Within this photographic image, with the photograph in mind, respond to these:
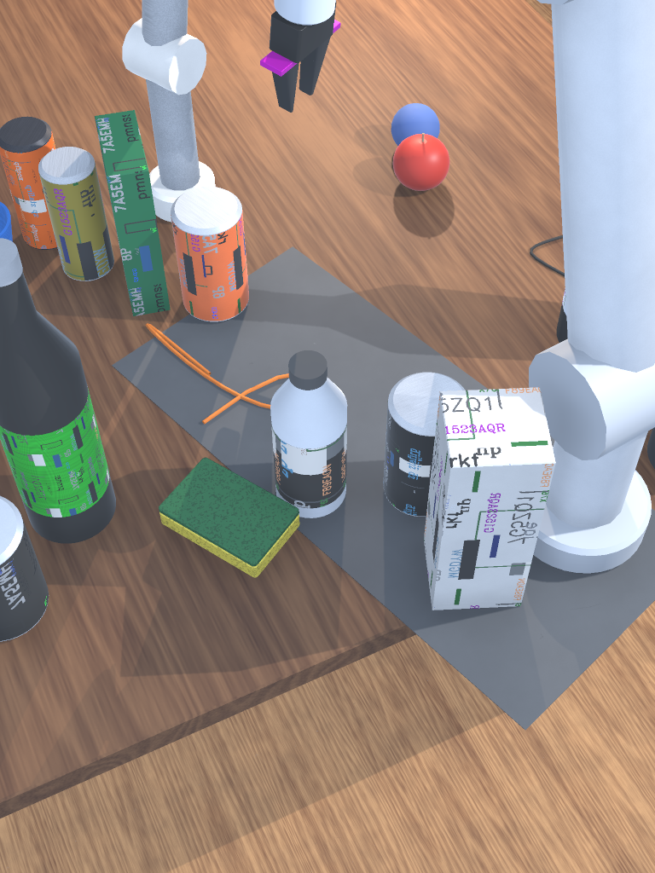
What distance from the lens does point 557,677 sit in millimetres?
938

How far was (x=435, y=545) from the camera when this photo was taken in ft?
3.057

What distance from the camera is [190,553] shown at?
1011 millimetres

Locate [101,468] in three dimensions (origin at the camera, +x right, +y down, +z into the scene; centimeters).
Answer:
(-18.6, 2.6, 98.1)

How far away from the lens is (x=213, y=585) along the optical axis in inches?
39.05

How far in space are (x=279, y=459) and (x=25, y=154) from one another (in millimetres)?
410

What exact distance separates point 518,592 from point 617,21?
0.454m

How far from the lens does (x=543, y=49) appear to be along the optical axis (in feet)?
4.767

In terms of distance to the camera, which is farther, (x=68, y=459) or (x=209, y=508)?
(x=209, y=508)

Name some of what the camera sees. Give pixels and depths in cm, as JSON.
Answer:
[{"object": "sponge", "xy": [229, 517], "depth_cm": 100.4}, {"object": "can", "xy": [211, 253], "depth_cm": 109.8}]

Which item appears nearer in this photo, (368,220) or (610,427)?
(610,427)

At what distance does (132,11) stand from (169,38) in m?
0.445

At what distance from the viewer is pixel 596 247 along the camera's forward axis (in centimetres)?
78.6

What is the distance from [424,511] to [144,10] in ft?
1.727

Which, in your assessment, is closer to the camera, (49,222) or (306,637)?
(306,637)

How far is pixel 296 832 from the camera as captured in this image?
5.190 feet

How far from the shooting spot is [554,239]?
4.079ft

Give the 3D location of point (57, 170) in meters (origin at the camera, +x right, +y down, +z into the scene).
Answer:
(-0.252, -0.248, 1.112)
